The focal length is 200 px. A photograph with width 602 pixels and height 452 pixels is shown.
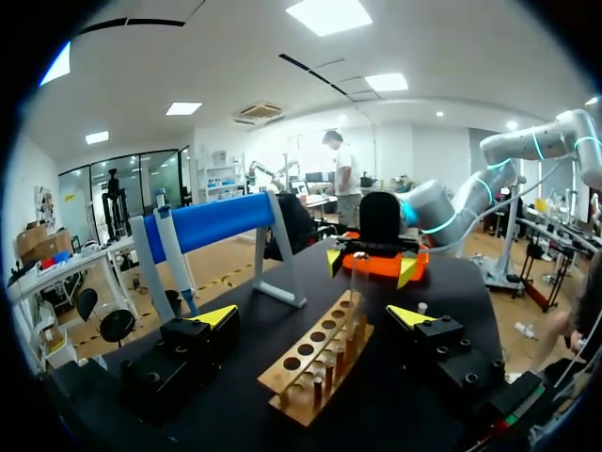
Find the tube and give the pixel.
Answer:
[359,301]

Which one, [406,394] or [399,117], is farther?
[399,117]

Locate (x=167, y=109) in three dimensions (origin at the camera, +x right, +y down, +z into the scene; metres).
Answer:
(-2.479, -2.190, 2.265)

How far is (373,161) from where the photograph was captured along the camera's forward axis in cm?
495.0

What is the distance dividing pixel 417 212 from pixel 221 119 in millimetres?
4802

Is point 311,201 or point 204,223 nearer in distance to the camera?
point 204,223

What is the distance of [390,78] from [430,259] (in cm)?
293.3

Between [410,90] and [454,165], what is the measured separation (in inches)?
95.54

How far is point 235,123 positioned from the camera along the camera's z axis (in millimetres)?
4233

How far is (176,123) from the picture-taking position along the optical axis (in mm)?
3162

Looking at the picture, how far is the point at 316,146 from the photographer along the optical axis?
18.963 ft

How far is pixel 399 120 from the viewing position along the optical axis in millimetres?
4004

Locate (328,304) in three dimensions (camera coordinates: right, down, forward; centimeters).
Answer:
(4.3, 16.6, 46.4)

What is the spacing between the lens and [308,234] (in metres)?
1.468

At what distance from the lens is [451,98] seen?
2.239m

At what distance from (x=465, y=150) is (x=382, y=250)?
5379 millimetres

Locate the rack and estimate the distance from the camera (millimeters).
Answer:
(315, 372), 264 millimeters

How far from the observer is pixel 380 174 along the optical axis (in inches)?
194.65

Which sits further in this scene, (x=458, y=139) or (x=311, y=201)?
(x=458, y=139)
